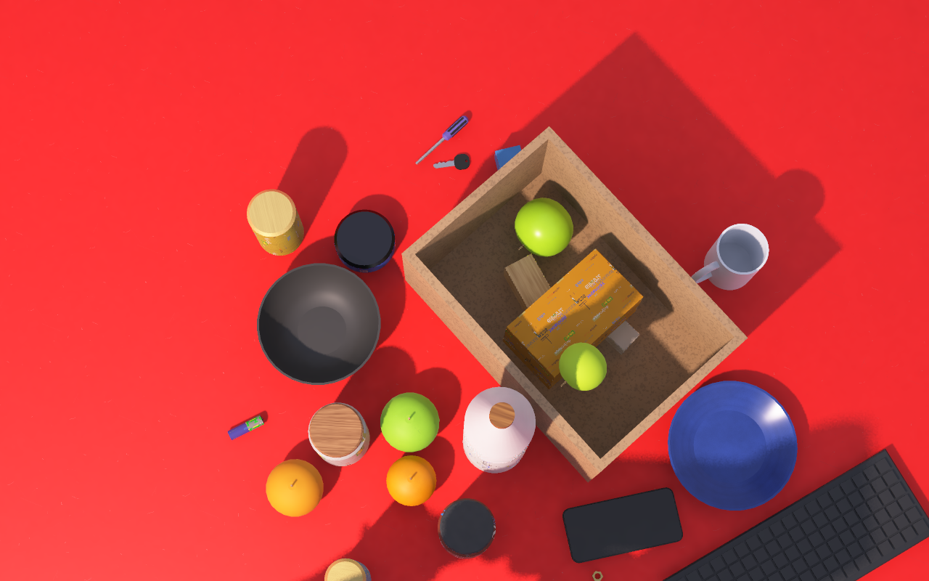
Query: What depth does the camera see the can located at column 364, row 241 at? Answer in feet.
Result: About 6.9 feet.
Query: Camera distance of the surface at column 626, row 431? Answer in feet.
Result: About 6.9 feet.
Query: i need the depth for the key located at column 455, row 163
Answer in feet.
Result: About 7.1 feet.
Query: Checking: how far is the jar located at column 339, row 434 from the battery located at column 245, row 427? Answer in feet.
Result: About 0.6 feet.
